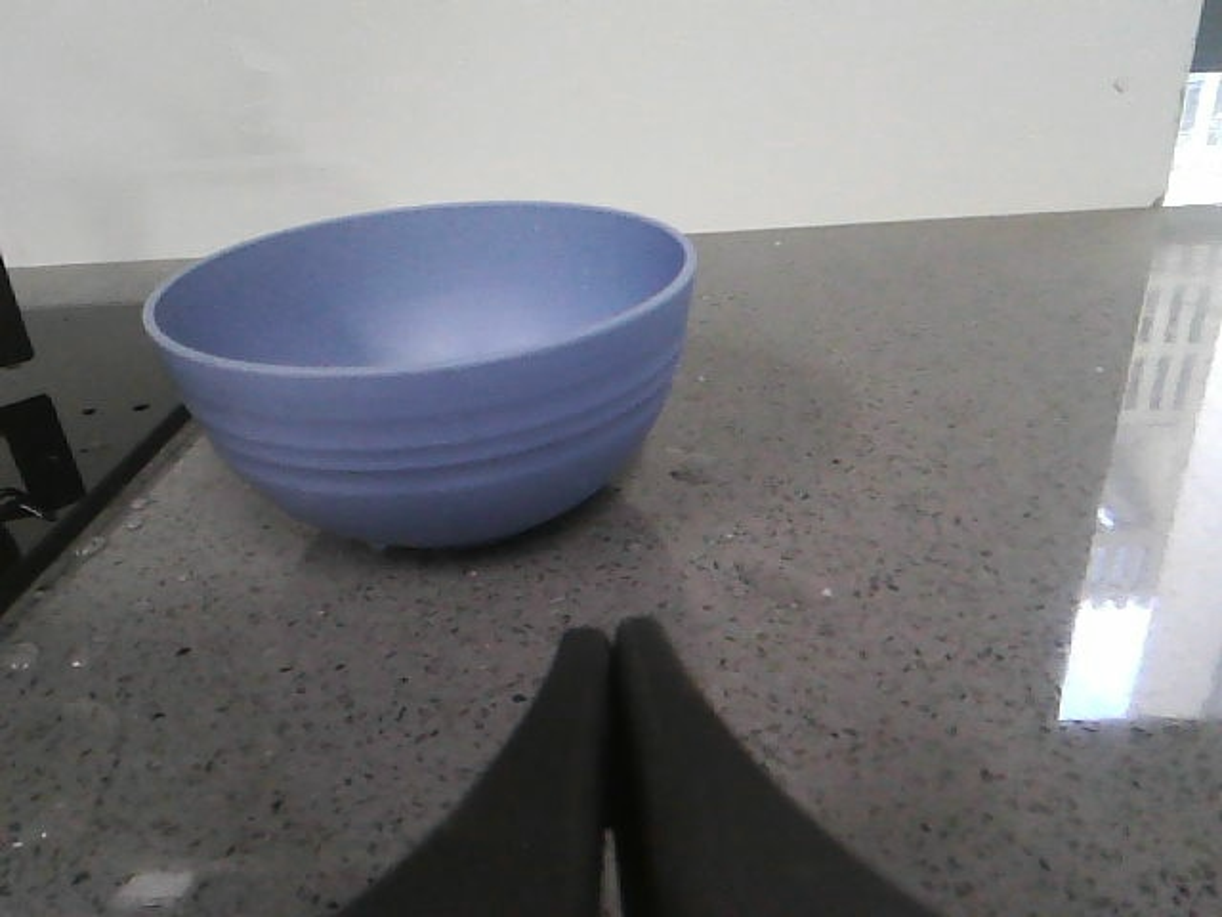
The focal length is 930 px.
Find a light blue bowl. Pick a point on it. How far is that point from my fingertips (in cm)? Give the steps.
Where the fingertips would meet: at (623, 692), depth ≈ 11.7 cm
Light blue bowl: at (426, 377), depth ≈ 19.7 cm
Forward = object depth - fingertip depth = 19.7 - 11.7 = 8.0 cm
Right of the fingertips ≈ -4.1 cm
Down from the fingertips ≈ -4.5 cm
Distance = √(forward² + right² + down²) = √(8.0² + (-4.1)² + (-4.5)²) = 10.1 cm
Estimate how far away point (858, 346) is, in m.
0.387
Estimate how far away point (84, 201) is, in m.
0.552
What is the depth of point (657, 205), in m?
0.558
